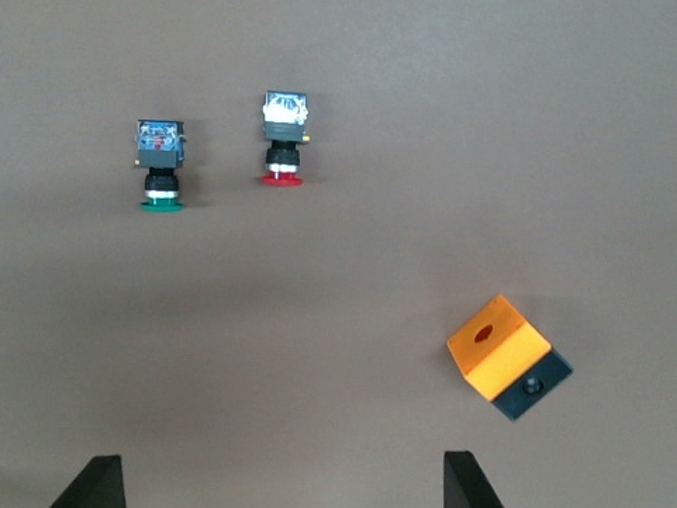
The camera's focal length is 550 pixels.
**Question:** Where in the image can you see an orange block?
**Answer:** <505, 353>

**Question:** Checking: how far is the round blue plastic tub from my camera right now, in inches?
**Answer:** can't see any round blue plastic tub

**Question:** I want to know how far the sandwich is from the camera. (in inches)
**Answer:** not in view

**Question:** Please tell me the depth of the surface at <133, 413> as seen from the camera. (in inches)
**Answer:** 21.6

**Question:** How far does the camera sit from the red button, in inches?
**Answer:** 17.9

